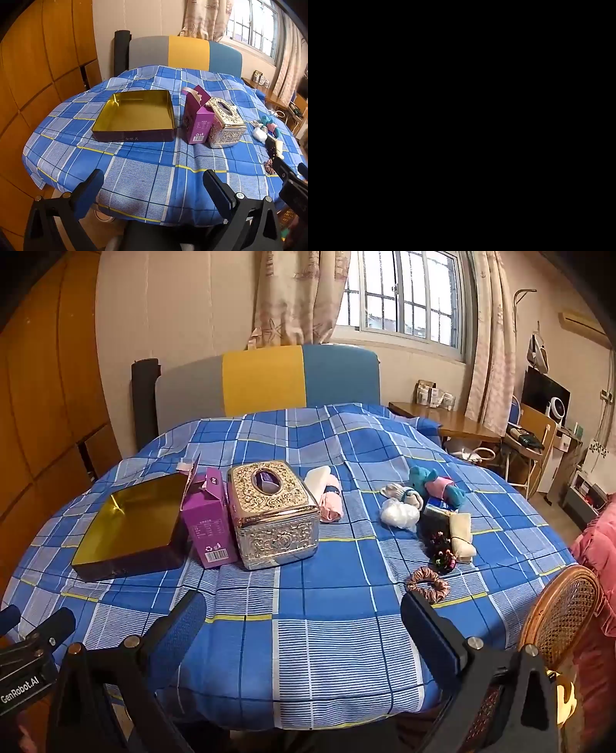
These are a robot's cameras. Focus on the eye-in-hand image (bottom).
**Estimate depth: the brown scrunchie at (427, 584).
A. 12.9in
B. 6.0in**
A

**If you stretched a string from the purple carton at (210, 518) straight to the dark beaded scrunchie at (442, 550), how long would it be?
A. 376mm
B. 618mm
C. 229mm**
A

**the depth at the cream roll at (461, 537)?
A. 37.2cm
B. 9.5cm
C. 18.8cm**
A

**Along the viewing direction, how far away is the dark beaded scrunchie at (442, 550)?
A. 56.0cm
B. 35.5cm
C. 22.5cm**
B

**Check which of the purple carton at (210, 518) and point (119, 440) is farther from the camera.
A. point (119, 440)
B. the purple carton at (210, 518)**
A

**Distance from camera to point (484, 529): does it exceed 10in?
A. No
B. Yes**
B

